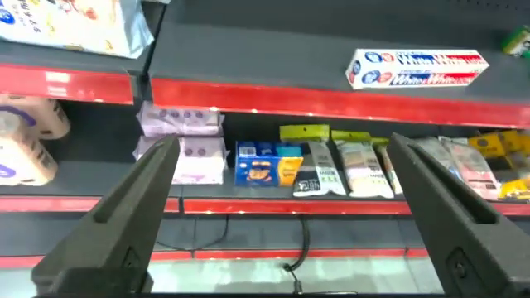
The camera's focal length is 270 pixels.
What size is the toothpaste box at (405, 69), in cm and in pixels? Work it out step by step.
Real size ~ 21.8 cm
Edge pixels: (347, 69), (484, 69)
Size in pixels = 484 - 347 = 137 px
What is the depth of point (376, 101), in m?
0.410
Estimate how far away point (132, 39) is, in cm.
35.5
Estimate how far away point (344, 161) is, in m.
0.800
